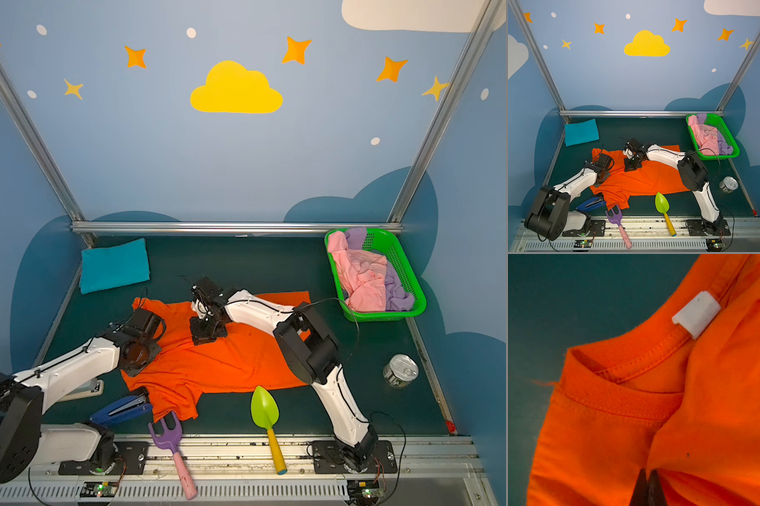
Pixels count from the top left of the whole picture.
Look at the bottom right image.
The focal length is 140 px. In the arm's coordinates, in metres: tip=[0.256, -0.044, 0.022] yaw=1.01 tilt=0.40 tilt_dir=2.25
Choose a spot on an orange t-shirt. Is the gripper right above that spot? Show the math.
Orange t-shirt: at (753, 407)
Spot straight below the gripper: (645, 454)
Offset right in the picture ≈ 0.081 m
Offset up in the picture ≈ 0.033 m
Picture right, in the arm's axes = (cos(yaw), sin(yaw)) = (cos(1.01), sin(1.01)) = (0.532, 0.847)
Picture up, in the arm's axes = (-sin(yaw), cos(yaw)) = (-0.847, 0.532)
Move = offset right × picture right + offset up × picture up = 0.081 × (0.532, 0.847) + 0.033 × (-0.847, 0.532) = (0.015, 0.086) m
Target = tip + move = (0.256, -0.044) + (0.015, 0.086) = (0.271, 0.042) m
Distance to move = √(0.015² + 0.086²) = 0.087 m
Lined up (within 0.02 m)? 0.087 ≥ 0.02, so no
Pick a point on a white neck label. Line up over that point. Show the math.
White neck label: at (696, 314)
Spot straight below the gripper: (645, 454)
Offset right in the picture ≈ 0.036 m
Offset up in the picture ≈ 0.095 m
Picture right, in the arm's axes = (cos(yaw), sin(yaw)) = (cos(1.01), sin(1.01)) = (0.532, 0.847)
Picture up, in the arm's axes = (-sin(yaw), cos(yaw)) = (-0.847, 0.532)
Move = offset right × picture right + offset up × picture up = 0.036 × (0.532, 0.847) + 0.095 × (-0.847, 0.532) = (-0.061, 0.081) m
Target = tip + move = (0.256, -0.044) + (-0.061, 0.081) = (0.195, 0.037) m
Distance to move = √((-0.061)² + 0.081²) = 0.101 m
Lined up before the move (within 0.02 m)? 0.101 ≥ 0.02, so no
